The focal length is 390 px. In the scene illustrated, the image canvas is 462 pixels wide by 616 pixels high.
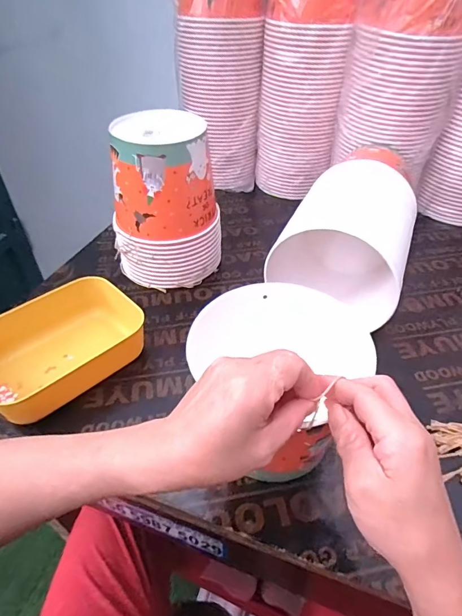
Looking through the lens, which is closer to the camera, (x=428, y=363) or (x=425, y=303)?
(x=428, y=363)

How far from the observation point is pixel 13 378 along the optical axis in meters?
0.488

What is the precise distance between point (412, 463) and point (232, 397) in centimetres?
11.3

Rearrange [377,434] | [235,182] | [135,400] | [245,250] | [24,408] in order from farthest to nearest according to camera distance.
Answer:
1. [235,182]
2. [245,250]
3. [135,400]
4. [24,408]
5. [377,434]

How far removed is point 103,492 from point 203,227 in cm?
40.3

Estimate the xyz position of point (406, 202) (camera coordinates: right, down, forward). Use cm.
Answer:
(25.2, -15.1, 56.4)

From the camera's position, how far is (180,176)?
20.37 inches

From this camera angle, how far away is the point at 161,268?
58.8 centimetres

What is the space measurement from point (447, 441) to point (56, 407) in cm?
42.9

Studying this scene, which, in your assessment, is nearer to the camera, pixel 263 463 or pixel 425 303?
pixel 263 463

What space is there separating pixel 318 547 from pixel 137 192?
455 millimetres

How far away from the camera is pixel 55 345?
0.534 meters

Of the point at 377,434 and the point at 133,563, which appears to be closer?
the point at 377,434

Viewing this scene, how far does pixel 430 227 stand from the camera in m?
0.757

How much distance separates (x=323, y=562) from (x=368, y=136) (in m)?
0.640

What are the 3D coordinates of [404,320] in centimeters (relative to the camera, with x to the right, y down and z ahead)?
(24.9, 1.7, 56.6)

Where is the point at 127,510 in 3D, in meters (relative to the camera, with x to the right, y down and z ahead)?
(-0.116, 0.225, 0.439)

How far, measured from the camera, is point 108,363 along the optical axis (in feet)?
1.526

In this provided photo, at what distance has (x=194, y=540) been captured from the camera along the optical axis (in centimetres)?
41.7

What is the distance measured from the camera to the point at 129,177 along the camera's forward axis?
0.518 m

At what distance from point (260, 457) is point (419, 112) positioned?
63.4 centimetres

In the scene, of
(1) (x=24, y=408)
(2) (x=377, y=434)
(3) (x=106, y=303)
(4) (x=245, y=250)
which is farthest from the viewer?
(4) (x=245, y=250)

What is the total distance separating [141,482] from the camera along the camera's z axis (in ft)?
0.842
